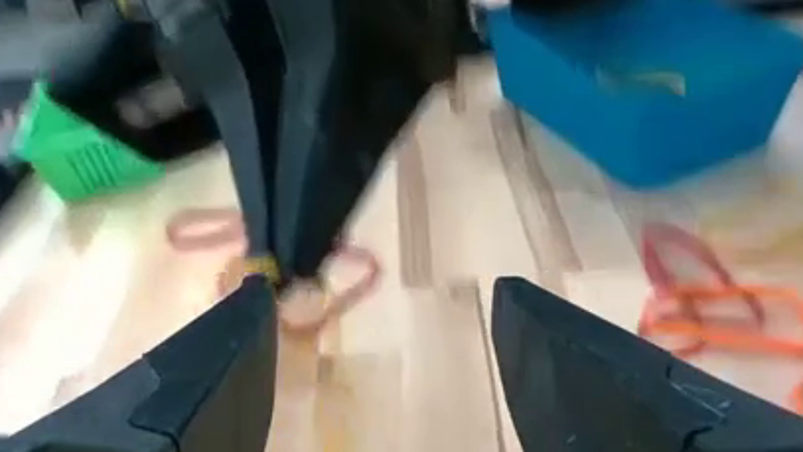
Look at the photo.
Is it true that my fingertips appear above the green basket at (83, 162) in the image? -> no
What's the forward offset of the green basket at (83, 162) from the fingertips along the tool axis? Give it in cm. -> roughly 36.3 centimetres
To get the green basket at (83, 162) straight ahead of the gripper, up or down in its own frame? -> down
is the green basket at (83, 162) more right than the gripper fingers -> no
